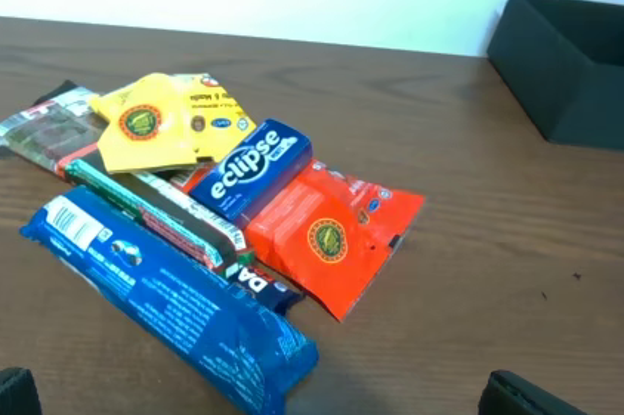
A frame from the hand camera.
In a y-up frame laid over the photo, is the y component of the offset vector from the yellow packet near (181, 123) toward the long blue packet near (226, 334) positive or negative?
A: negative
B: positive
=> A
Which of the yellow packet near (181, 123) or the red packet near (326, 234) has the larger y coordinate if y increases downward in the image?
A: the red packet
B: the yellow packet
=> A
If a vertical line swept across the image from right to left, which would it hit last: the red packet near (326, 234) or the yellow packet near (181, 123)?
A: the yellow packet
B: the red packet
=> A
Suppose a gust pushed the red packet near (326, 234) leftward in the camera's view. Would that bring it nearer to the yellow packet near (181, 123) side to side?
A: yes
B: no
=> A
